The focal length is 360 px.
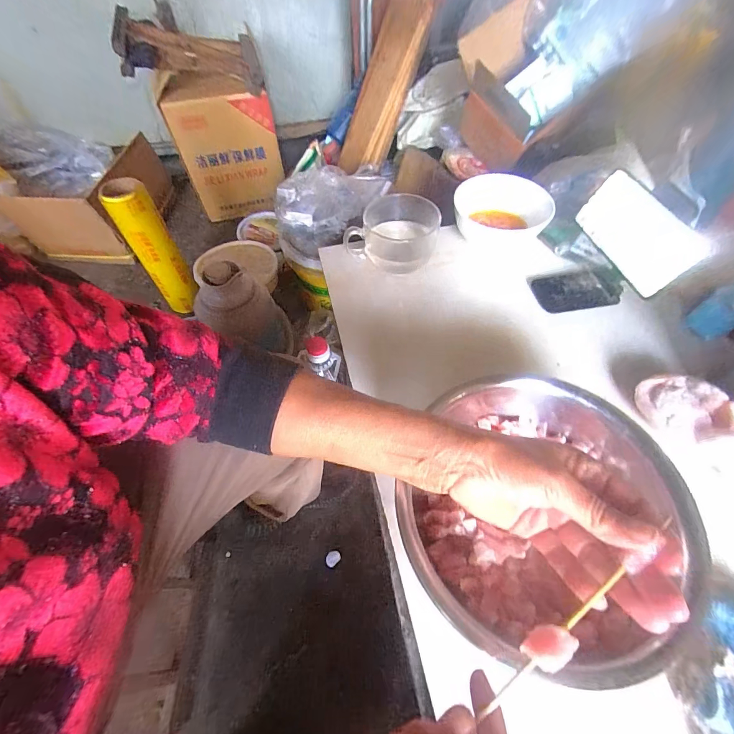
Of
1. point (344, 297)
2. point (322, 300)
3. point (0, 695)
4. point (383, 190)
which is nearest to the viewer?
point (0, 695)

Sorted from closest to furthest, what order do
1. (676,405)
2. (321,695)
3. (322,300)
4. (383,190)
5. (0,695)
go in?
1. (0,695)
2. (676,405)
3. (321,695)
4. (383,190)
5. (322,300)

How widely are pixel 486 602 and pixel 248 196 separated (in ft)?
4.046

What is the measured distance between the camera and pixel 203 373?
27.2cm

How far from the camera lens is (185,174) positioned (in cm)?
110.2

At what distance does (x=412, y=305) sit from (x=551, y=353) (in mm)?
204

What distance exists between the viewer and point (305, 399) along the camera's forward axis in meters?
0.278

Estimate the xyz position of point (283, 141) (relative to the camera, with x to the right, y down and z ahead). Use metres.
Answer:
(-0.300, -0.816, 1.292)

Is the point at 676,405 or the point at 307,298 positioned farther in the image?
the point at 307,298

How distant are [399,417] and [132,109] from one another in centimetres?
118.6

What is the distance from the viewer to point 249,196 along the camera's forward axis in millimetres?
1147

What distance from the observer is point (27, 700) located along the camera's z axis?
0.579 ft

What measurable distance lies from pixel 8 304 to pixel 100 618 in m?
0.197

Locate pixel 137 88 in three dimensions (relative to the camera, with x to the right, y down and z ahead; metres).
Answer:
(-0.578, -0.702, 0.896)

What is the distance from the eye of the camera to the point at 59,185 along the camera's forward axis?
3.305ft

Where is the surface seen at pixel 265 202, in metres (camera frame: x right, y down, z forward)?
(-0.333, -0.539, 1.168)

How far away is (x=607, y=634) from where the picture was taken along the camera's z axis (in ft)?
0.859

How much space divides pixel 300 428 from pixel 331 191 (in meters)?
0.681

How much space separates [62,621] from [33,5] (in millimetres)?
1182

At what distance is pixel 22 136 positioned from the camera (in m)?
0.903

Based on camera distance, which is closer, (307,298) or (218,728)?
(218,728)

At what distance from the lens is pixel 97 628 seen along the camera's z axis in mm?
220

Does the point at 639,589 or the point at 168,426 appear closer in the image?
the point at 639,589
